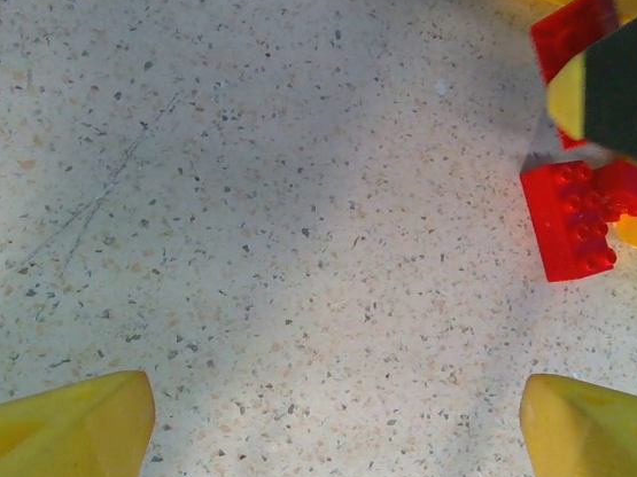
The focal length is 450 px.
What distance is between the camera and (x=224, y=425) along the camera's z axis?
0.174 m

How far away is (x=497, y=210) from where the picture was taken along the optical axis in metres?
0.243

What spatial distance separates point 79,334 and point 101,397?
0.097 metres

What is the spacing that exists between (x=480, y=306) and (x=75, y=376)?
18.3 cm

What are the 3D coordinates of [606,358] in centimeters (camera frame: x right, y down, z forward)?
(16.7, 7.0, 25.3)

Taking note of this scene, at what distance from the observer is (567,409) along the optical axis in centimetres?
7.5

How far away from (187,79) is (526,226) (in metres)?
0.193

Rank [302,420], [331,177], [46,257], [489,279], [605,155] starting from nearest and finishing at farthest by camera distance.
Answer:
[46,257] < [302,420] < [331,177] < [489,279] < [605,155]

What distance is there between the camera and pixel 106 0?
0.612ft

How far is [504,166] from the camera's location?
0.251 meters

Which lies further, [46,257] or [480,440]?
[480,440]

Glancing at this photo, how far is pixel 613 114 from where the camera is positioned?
168 millimetres

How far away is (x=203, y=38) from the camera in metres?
0.199

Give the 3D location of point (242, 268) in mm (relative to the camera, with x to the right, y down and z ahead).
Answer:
(-31, 13, 187)

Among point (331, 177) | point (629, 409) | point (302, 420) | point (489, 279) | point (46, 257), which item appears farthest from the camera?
point (489, 279)

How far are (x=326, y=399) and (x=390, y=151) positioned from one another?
12.2cm

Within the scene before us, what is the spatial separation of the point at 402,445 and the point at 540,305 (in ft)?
0.360

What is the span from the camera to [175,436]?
0.548 ft

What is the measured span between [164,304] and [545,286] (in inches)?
7.87

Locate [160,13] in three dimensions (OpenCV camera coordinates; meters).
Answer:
(-0.069, -0.098, 0.194)

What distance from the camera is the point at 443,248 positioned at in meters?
0.226

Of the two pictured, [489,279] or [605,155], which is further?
[605,155]

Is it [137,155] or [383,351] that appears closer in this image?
[137,155]
